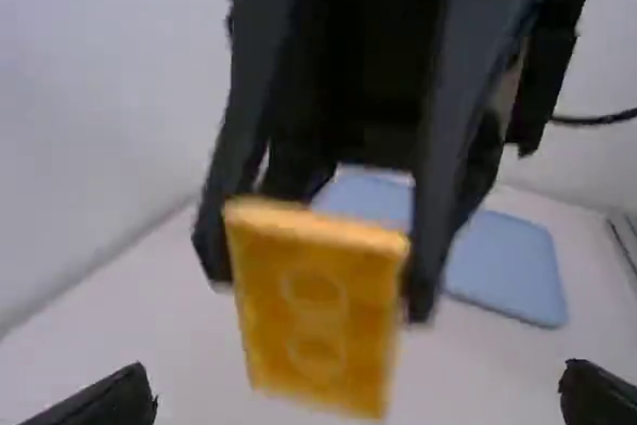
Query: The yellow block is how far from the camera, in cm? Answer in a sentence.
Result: Judging by eye, the yellow block is 7.7 centimetres from the camera.
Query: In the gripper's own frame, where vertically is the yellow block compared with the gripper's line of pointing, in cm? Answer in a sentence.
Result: Seen from the wrist camera, the yellow block sits off the gripper axis vertically, at 2.6 centimetres up.
